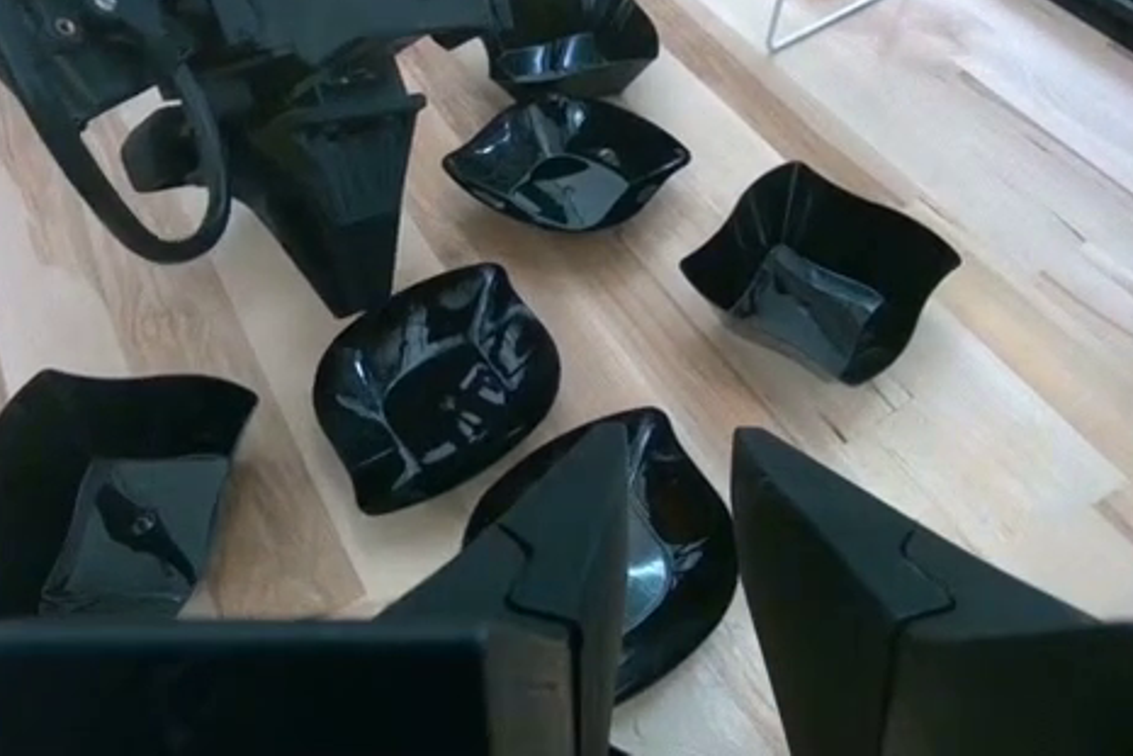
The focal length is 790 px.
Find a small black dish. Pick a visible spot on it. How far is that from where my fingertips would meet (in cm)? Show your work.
Where the fingertips would meet: pixel (681, 458), depth ≈ 10.9 cm
Small black dish: pixel (441, 370), depth ≈ 29.4 cm
Ahead = object depth - fingertip depth = 29.4 - 10.9 = 18.5 cm
Right of the fingertips ≈ -7.2 cm
Down from the fingertips ≈ -0.1 cm
Distance = √(ahead² + right² + down²) = √(18.5² + (-7.2)² + (-0.1)²) = 19.9 cm
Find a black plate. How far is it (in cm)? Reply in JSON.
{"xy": [83, 521], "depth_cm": 25.2}
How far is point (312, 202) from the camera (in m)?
0.27
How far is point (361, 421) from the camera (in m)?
0.28
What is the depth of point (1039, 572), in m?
0.28
